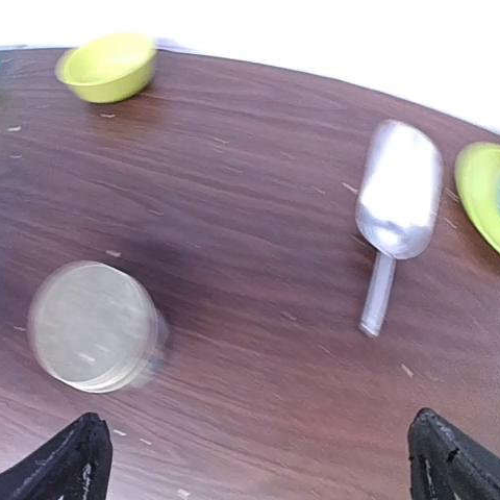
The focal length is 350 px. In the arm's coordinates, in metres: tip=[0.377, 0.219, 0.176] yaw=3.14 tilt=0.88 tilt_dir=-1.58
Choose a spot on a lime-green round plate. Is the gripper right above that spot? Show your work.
Lime-green round plate: pixel (483, 164)
Where the gripper would land: (258, 421)
Gap right in the picture ≈ 0.255 m
Gap up in the picture ≈ 0.232 m
Picture right, in the arm's axes = (cos(yaw), sin(yaw)) = (cos(3.14), sin(3.14)) = (-1.000, 0.002)
Picture up, in the arm's axes = (-sin(yaw), cos(yaw)) = (-0.002, -1.000)
Move = gap right · picture right + gap up · picture up = 0.255 · (-1.000, 0.002) + 0.232 · (-0.002, -1.000) = (-0.255, -0.231) m
Target = tip + move = (0.377, 0.219) + (-0.255, -0.231) = (0.122, -0.012) m
Distance to move = √((-0.255)² + (-0.231)²) = 0.344 m
Lined up (within 0.02 m)? 0.344 ≥ 0.02, so no
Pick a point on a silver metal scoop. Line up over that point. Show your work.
Silver metal scoop: pixel (400, 190)
Where the gripper would land: (258, 421)
Gap right in the picture ≈ 0.121 m
Gap up in the picture ≈ 0.169 m
Picture right, in the arm's axes = (cos(yaw), sin(yaw)) = (cos(3.14), sin(3.14)) = (-1.000, 0.002)
Picture up, in the arm's axes = (-sin(yaw), cos(yaw)) = (-0.002, -1.000)
Move = gap right · picture right + gap up · picture up = 0.121 · (-1.000, 0.002) + 0.169 · (-0.002, -1.000) = (-0.121, -0.169) m
Target = tip + move = (0.377, 0.219) + (-0.121, -0.169) = (0.256, 0.050) m
Distance to move = √((-0.121)² + (-0.169)²) = 0.208 m
Lined up before the move (within 0.02 m)? 0.208 ≥ 0.02, so no
